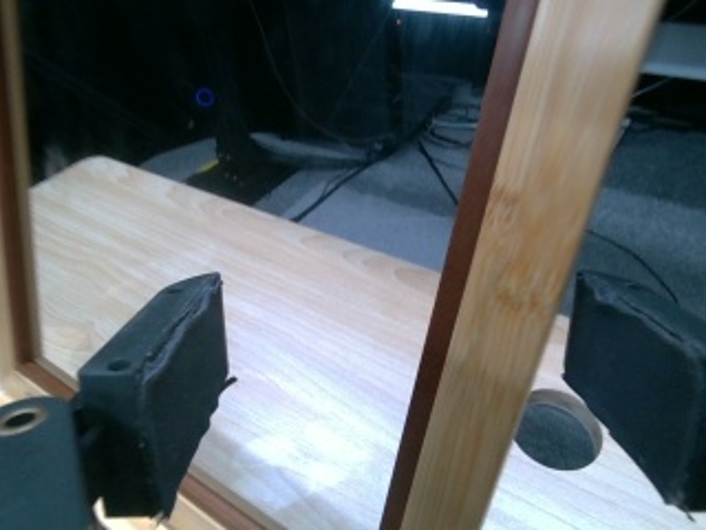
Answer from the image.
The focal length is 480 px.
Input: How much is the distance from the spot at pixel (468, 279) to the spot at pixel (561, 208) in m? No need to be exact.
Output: ~0.02 metres
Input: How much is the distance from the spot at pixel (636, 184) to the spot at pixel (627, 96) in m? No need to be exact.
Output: ~1.67 metres
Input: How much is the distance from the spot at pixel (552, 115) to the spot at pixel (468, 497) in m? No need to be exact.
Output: ~0.09 metres
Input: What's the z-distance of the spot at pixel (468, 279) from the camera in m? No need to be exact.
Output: ~0.10 metres
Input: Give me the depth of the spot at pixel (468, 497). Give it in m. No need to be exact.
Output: ~0.11 metres
